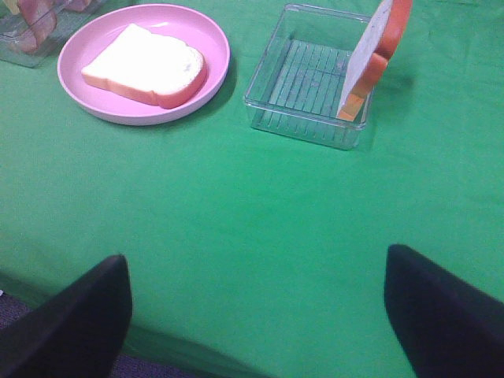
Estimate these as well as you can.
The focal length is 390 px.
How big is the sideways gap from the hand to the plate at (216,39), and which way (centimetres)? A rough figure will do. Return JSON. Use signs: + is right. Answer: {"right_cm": -4}
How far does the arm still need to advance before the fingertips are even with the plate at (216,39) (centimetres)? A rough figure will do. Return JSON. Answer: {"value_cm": 43}
